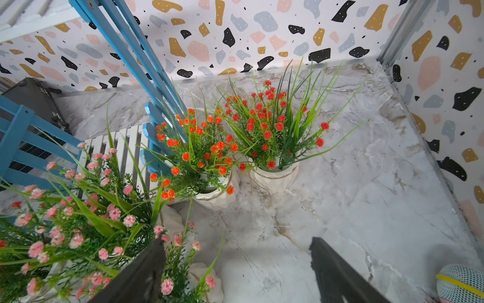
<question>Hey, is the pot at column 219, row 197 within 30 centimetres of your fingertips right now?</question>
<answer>Yes</answer>
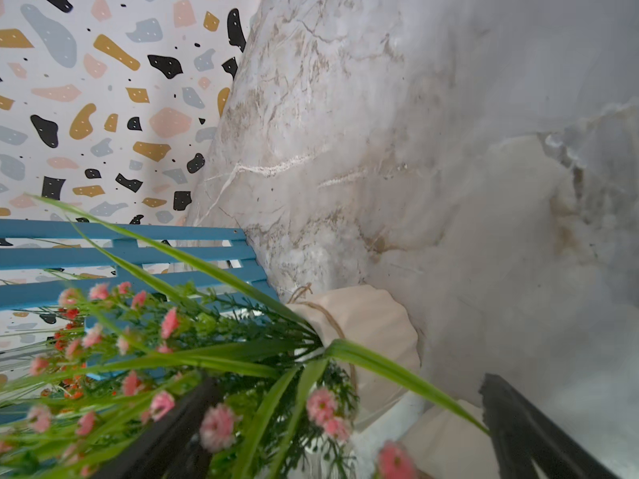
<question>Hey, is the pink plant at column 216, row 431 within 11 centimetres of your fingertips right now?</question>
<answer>Yes</answer>
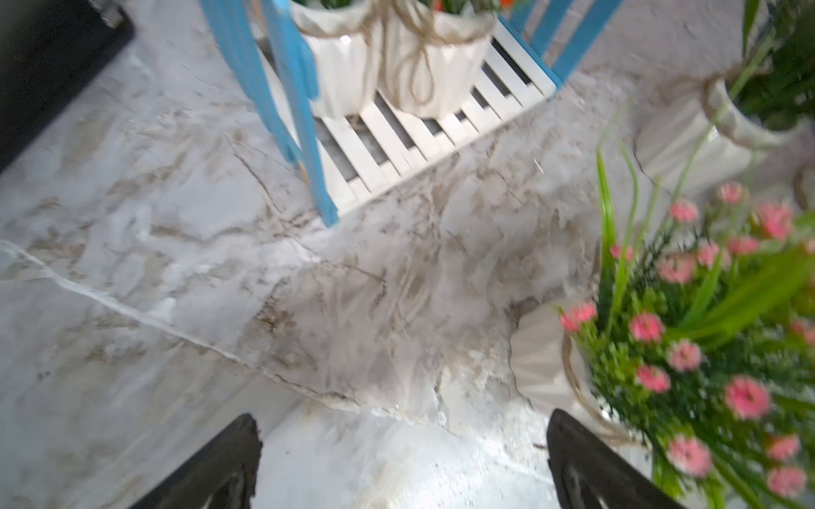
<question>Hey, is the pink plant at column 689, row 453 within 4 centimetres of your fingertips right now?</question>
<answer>No</answer>
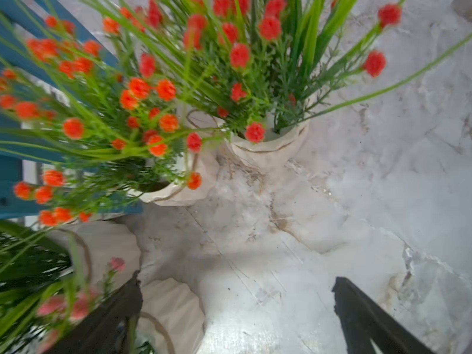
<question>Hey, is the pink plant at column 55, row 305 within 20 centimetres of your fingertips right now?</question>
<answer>Yes</answer>
